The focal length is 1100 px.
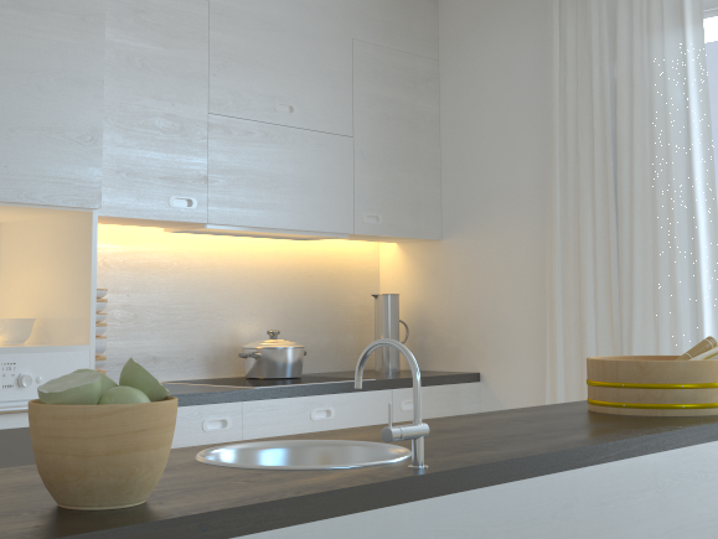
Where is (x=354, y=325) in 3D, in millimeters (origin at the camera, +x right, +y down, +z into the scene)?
(-24, 260, 5212)

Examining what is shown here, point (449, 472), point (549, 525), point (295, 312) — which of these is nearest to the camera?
point (449, 472)

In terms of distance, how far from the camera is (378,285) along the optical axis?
5.35 meters

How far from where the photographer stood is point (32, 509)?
1.50 meters

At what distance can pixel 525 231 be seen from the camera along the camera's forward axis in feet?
15.7

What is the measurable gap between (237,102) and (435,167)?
1228mm

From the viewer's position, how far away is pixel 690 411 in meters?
2.79

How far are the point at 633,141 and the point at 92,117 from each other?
2124mm

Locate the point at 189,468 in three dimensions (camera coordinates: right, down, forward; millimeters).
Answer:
(-288, 336, 1891)

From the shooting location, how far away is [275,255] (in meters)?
4.85

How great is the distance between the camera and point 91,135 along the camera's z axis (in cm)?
347

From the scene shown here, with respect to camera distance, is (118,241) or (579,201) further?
(579,201)

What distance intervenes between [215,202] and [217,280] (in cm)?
59

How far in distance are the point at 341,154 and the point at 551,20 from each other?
1.07 m

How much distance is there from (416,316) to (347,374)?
20.8 inches

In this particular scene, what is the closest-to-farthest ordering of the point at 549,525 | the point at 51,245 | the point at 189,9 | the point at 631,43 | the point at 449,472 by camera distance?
1. the point at 449,472
2. the point at 549,525
3. the point at 51,245
4. the point at 189,9
5. the point at 631,43

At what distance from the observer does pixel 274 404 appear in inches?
158

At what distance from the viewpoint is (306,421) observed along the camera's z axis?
4137mm

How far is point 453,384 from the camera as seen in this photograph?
4.79m

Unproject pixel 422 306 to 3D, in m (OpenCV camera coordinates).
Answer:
(0.30, 0.17, 5.17)

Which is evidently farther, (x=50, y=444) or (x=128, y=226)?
(x=128, y=226)

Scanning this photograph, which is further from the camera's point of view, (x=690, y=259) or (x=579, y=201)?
(x=579, y=201)

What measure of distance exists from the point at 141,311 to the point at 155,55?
1027 millimetres
